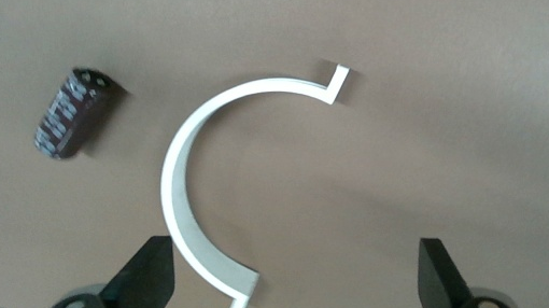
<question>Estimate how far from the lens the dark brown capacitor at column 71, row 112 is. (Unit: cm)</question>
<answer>Around 27.9 cm.</answer>
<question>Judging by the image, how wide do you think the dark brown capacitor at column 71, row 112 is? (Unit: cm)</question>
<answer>Around 3.2 cm.</answer>
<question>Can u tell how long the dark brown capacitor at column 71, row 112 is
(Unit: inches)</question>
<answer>Around 2.6 in.</answer>
